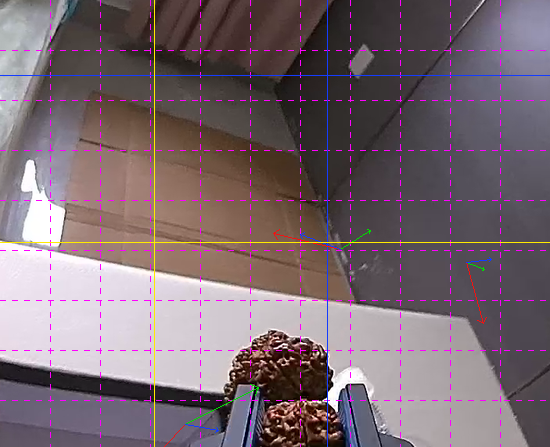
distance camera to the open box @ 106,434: 172 millimeters.
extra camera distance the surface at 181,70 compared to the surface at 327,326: 1188 millimeters.
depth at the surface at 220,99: 1499 millimeters.
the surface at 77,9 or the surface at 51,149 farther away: The surface at 77,9.
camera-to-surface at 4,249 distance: 243 millimeters.
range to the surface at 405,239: 1007 millimeters.
